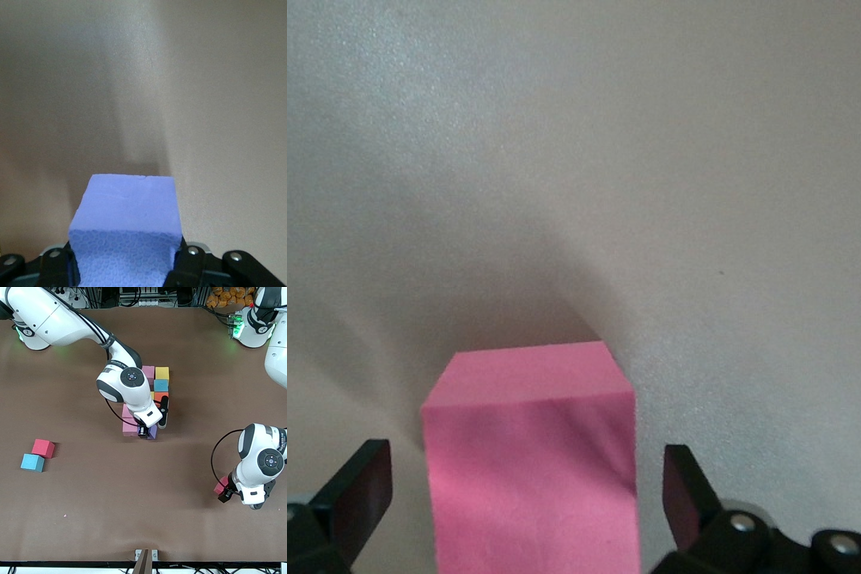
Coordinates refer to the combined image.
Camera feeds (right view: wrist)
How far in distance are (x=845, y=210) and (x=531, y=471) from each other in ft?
0.52

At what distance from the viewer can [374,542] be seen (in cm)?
19.1

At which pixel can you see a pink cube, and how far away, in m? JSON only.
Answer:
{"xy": [530, 460], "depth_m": 0.129}

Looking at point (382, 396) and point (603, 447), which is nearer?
point (603, 447)

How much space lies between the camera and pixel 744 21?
0.582ft

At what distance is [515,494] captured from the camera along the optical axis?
0.425 ft

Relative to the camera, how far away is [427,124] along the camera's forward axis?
6.75 inches

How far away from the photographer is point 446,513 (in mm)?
129

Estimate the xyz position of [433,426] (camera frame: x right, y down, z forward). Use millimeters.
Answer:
(-39, 38, 125)

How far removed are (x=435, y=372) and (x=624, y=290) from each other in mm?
83

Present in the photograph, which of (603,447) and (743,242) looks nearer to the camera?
(603,447)

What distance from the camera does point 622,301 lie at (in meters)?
0.19

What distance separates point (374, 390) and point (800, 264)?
7.09 inches

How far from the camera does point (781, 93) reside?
18.2 centimetres

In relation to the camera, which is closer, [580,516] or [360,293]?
[580,516]

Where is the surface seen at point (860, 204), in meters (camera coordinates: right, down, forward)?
(0.116, -0.033, 0.191)

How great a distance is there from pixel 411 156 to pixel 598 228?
76 millimetres

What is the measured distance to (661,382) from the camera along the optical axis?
0.19 metres
